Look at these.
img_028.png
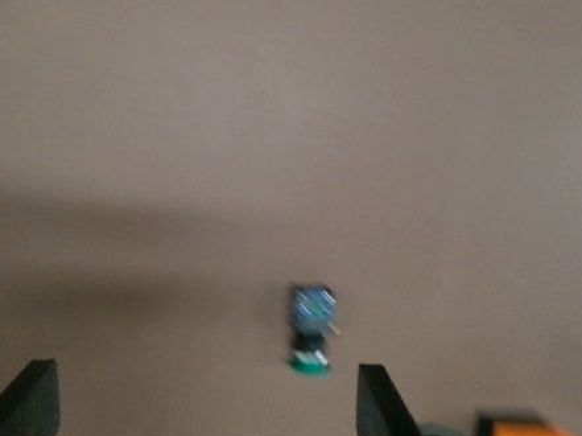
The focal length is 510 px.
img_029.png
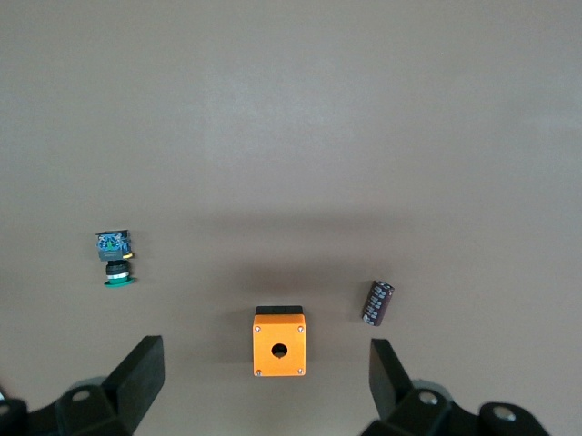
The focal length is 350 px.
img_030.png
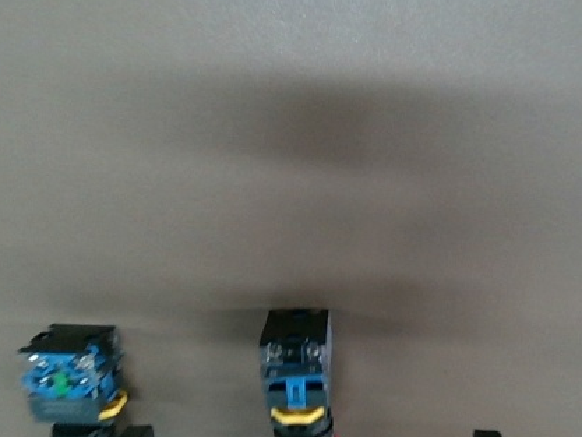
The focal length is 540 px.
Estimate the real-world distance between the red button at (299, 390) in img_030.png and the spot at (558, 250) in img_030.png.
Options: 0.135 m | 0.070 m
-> 0.135 m
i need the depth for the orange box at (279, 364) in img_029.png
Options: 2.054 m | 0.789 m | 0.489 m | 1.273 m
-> 0.489 m
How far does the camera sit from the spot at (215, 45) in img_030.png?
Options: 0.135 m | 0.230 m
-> 0.230 m
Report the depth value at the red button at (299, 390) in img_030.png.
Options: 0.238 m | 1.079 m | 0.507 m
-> 0.238 m
